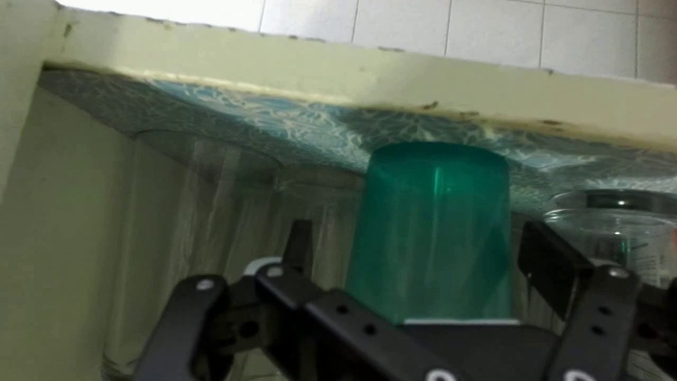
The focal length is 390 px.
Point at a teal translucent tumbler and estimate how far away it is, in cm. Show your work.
Position in the image: (431, 260)
Endpoints: (355, 232), (509, 232)
Apparent span = 509 − 355 = 154 px
Physical span ≈ 6.4 cm
Distance from the camera = focal length × physical span / apparent span = 390 × 6.4 / 154 = 16.2 cm
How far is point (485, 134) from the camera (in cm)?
14.1
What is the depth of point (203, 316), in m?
0.094
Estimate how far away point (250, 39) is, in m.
0.133
